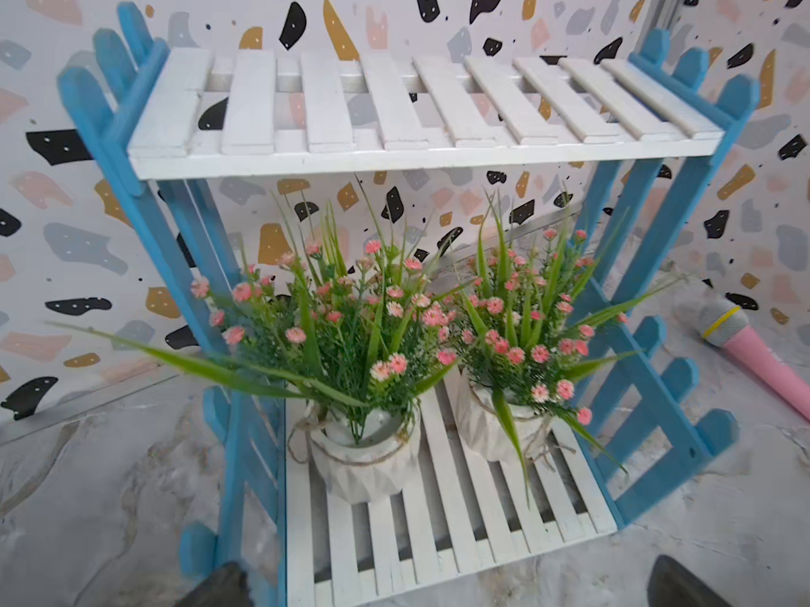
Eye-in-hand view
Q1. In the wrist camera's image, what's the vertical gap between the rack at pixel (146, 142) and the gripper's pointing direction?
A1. Up by 89 mm

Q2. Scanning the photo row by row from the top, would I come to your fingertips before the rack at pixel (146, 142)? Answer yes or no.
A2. No

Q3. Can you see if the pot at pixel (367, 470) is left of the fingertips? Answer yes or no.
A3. Yes

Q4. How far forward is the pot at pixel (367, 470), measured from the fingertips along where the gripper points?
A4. 157 mm

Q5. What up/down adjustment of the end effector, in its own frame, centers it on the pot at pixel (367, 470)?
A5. Down by 110 mm

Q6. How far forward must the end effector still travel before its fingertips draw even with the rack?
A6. 103 mm

